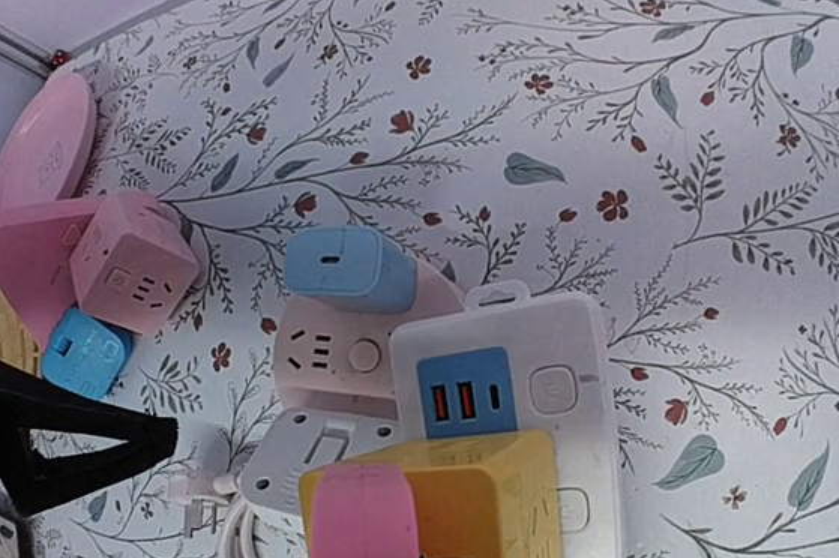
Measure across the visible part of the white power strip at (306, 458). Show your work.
Actual size: about 5.8 cm
Opposite edges: (252, 509), (354, 414)
Apparent size = sqrt((354 - 252)^2 + (509 - 414)^2) = 139 px
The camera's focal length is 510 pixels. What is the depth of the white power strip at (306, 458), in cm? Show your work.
Distance from the camera = focal length * actual size / apparent size = 510 * 5.8 / 139 = 21.3 cm
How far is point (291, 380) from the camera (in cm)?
24.6
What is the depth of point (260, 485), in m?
0.199
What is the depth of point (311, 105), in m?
0.307
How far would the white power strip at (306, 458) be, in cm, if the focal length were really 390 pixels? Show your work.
Distance from the camera = focal length * actual size / apparent size = 390 * 5.8 / 139 = 16.3 cm
